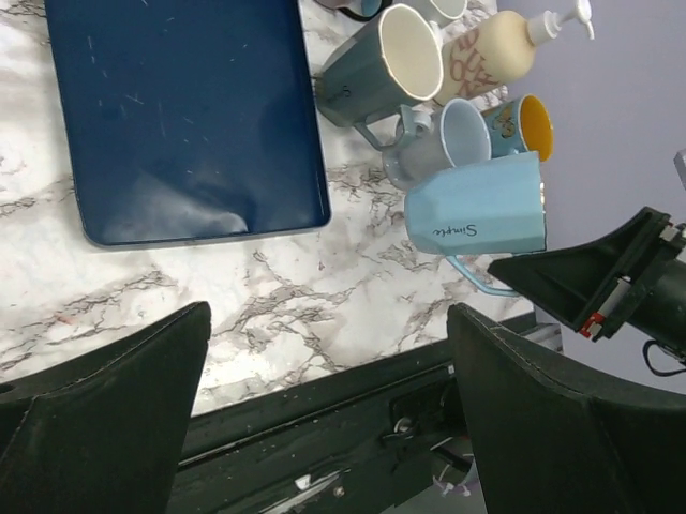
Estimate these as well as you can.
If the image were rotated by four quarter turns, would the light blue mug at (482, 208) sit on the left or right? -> right
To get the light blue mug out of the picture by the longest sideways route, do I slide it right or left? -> left
